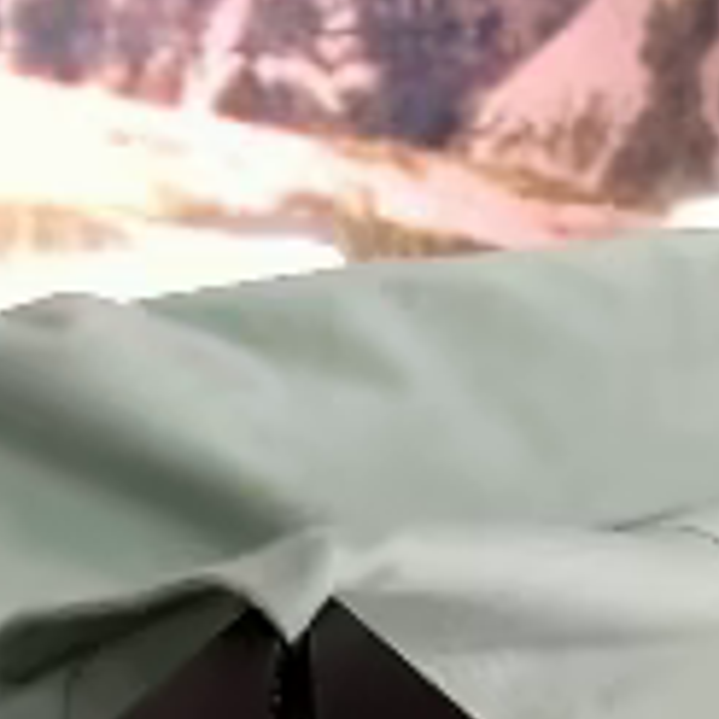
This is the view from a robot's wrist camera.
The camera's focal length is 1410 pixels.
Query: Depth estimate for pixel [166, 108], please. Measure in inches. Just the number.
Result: 14.7
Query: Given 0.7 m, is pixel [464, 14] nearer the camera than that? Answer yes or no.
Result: yes
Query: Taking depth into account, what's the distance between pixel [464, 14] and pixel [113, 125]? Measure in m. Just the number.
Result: 0.125
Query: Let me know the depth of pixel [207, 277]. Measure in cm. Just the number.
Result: 37.4
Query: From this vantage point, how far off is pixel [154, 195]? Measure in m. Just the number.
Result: 0.369
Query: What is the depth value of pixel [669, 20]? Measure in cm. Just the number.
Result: 47.9
